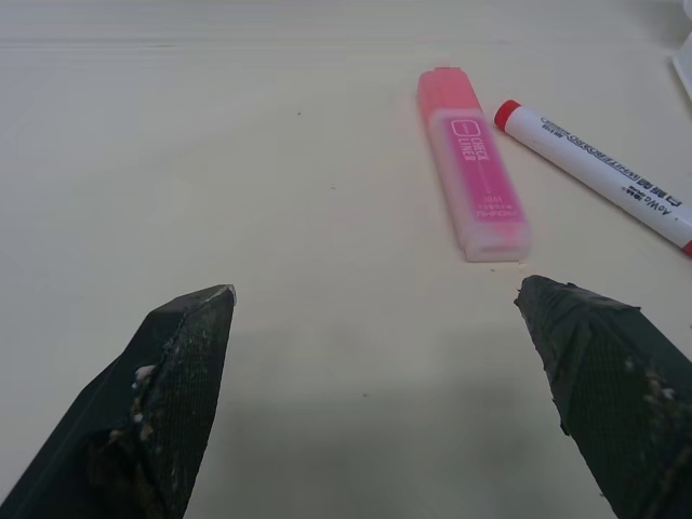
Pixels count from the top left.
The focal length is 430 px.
Set the gripper width for the highlighter @ [473, 176]: how wide is it? Reply in plain English.
It measures about 2.4 cm.
For this image, determine the depth of the marker @ [596, 172]. Reply in plain English.
Estimated at 17.1 cm.
Please tell me the depth of the highlighter @ [473, 176] as seen from the camera. Reply in plain English.
It's about 16.0 cm away.
